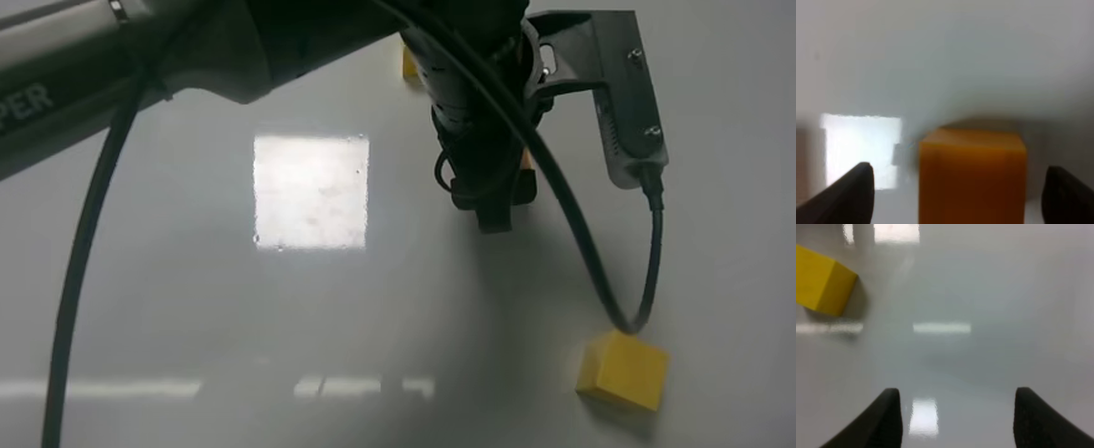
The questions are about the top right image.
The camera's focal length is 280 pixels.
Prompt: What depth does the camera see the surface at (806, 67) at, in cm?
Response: Approx. 16.1 cm

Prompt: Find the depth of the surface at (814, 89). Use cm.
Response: Approx. 16.3 cm

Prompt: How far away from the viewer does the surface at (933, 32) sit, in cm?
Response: Approx. 15.0 cm

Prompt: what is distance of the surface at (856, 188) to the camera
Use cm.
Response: Approx. 10.3 cm

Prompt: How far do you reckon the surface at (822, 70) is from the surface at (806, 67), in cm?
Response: Approx. 1.0 cm

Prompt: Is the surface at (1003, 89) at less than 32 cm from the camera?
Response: Yes

